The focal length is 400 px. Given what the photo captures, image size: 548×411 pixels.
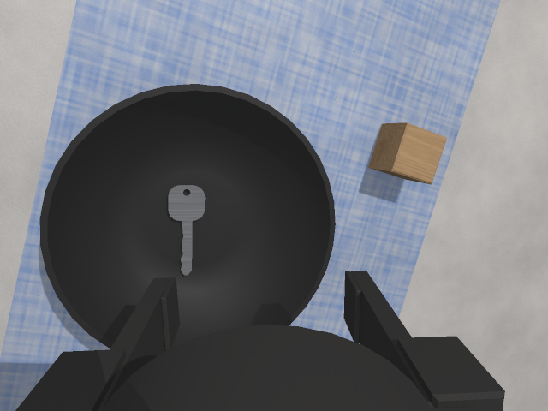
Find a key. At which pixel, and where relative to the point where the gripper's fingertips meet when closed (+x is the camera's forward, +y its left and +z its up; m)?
(186, 214), offset (0.062, 0.045, 0.033)

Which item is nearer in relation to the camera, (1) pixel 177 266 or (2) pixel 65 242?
(2) pixel 65 242

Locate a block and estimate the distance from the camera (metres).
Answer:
(408, 151), 0.234 metres

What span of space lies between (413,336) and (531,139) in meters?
0.169

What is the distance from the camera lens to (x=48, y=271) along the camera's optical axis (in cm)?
18.2

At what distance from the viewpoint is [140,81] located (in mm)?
215

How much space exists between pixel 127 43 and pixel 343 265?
18.6 cm

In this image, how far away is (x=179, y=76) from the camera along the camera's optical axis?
0.220 meters

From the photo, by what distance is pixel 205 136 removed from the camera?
0.219 metres

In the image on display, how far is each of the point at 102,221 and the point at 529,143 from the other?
296 mm

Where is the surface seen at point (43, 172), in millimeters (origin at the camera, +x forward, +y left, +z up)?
(210, 122, 17)

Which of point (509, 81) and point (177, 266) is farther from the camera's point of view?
point (509, 81)

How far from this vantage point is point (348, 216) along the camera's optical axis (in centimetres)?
26.4

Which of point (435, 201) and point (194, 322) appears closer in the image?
point (194, 322)

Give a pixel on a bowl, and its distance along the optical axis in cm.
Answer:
(236, 235), 24.1 cm

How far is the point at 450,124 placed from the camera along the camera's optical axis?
272 millimetres

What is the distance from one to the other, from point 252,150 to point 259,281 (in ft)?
0.256

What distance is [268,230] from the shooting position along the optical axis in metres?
0.242

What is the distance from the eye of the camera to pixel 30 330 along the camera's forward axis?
0.730 ft

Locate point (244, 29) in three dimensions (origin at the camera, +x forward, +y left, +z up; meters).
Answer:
(0.225, 0.017, 0.099)
